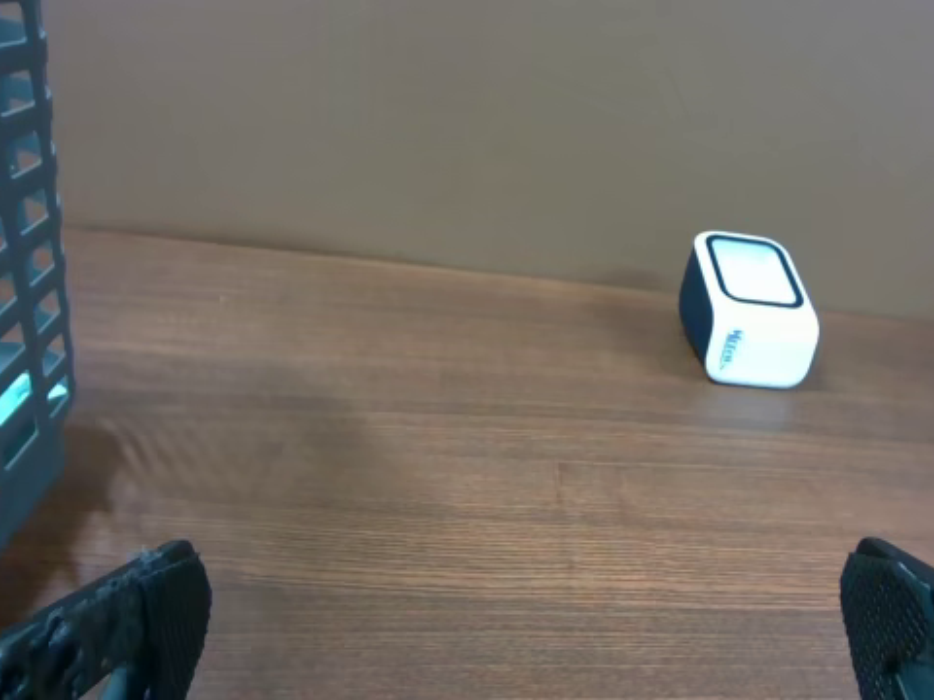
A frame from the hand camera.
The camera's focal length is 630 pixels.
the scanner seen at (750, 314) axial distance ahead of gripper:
0.383 m.
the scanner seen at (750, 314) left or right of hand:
Right.
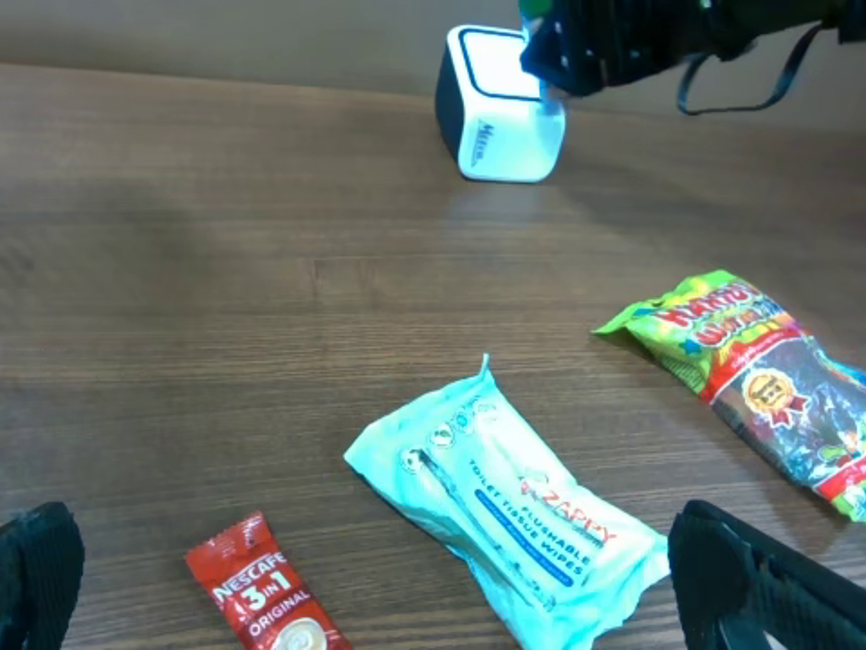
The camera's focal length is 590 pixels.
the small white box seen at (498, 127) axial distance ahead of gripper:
0.416 m.
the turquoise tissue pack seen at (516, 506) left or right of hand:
Right.
